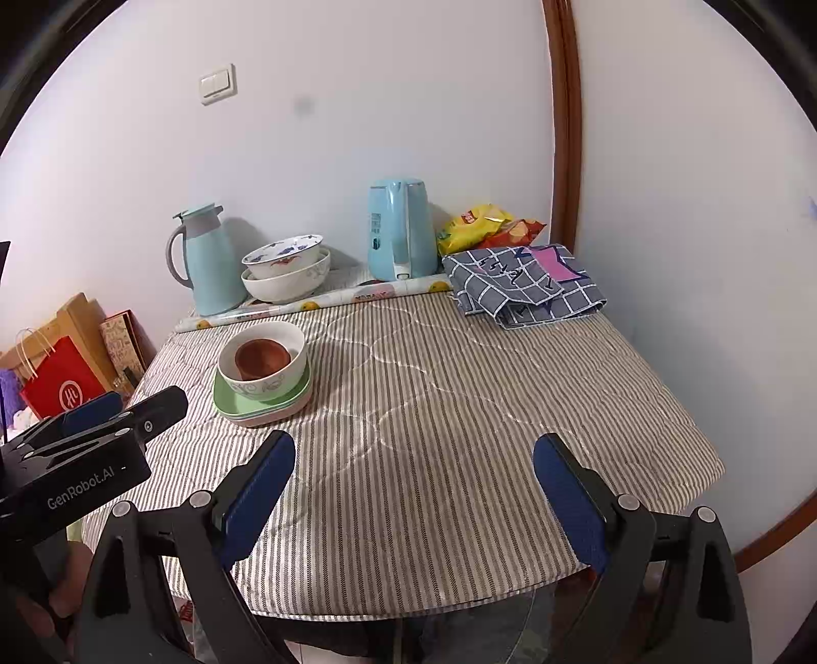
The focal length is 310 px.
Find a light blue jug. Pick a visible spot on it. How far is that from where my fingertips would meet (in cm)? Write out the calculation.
Where the fingertips would meet: at (417, 434), depth ≈ 12.9 cm
Light blue jug: at (401, 231), depth ≈ 51.4 cm
Forward = object depth - fingertip depth = 51.4 - 12.9 = 38.5 cm
Right of the fingertips ≈ -2.4 cm
Down from the fingertips ≈ -23.6 cm
Total distance = √(forward² + right² + down²) = √(38.5² + (-2.4)² + (-23.6)²) = 45.2 cm
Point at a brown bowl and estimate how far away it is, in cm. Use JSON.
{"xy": [259, 358], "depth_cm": 38.0}
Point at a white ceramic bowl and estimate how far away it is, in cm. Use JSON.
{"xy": [285, 333], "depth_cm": 41.1}
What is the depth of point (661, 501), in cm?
23.5
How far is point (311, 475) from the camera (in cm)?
31.0
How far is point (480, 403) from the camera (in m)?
0.379
